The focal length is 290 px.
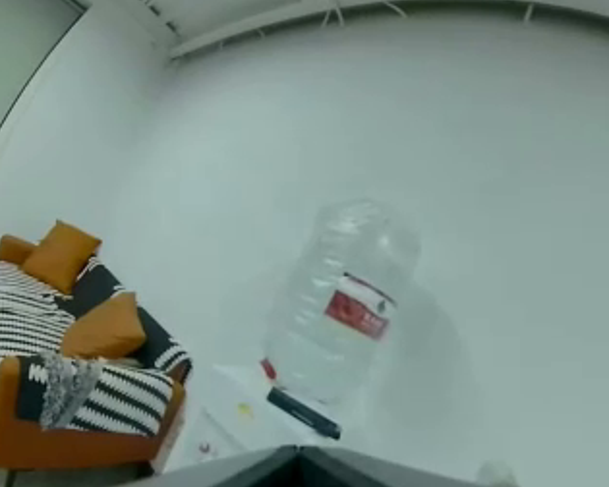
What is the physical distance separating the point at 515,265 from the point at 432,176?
392 millimetres

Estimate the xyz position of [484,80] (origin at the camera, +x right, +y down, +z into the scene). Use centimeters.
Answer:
(68.8, -66.7, 101.1)

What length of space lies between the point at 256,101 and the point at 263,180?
2.195 ft

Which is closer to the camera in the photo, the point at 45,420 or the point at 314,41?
the point at 45,420

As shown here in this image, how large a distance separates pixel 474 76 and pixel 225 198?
3.939 ft

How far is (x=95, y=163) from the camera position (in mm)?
2413

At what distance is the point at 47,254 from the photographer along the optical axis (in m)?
1.618

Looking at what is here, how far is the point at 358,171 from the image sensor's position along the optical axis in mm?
1089

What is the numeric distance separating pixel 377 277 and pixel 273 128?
1.125 metres

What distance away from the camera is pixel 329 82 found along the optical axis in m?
1.432

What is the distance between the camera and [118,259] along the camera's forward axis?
67.78 inches

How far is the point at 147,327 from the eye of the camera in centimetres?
121.0

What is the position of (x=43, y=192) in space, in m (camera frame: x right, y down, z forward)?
(-2.277, -0.561, 2.111)

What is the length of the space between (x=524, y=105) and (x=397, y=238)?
798mm

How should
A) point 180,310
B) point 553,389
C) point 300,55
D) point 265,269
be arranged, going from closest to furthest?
point 553,389 < point 265,269 < point 180,310 < point 300,55

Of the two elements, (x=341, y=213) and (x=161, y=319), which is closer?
(x=341, y=213)

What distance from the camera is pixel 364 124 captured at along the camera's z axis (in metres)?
1.185

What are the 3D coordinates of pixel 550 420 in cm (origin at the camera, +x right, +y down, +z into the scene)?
(59.3, 38.8, 48.5)

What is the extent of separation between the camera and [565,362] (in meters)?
0.528

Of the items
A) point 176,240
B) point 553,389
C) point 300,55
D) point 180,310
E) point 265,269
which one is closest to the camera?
point 553,389

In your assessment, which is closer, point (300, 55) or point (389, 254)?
point (389, 254)

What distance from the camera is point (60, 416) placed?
0.584 meters

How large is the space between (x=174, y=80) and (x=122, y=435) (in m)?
3.014
